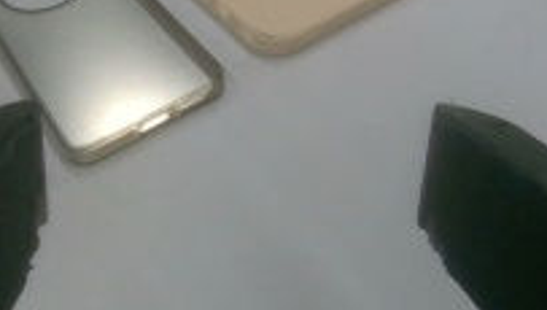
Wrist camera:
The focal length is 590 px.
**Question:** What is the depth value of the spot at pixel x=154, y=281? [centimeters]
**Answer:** About 21.1 cm.

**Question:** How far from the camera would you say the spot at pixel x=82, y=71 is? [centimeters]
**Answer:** About 26.8 cm.

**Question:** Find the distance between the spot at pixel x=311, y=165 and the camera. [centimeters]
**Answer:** About 24.3 cm.

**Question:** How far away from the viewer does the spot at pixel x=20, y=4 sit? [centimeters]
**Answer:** About 29.5 cm.

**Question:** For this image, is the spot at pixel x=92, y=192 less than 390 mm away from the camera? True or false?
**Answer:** True.

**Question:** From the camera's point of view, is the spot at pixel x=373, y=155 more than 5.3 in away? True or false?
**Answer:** True.

